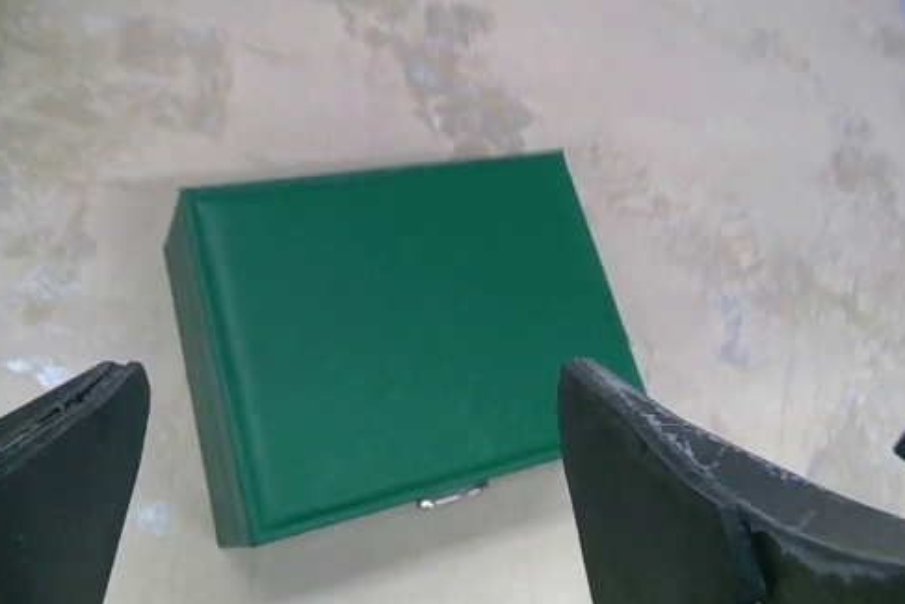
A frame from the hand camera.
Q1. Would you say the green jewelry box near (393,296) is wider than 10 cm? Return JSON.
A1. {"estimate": true}

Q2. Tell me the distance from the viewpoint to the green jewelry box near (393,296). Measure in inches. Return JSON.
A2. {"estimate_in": 15.9}

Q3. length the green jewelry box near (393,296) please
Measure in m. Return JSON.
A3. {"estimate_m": 0.237}

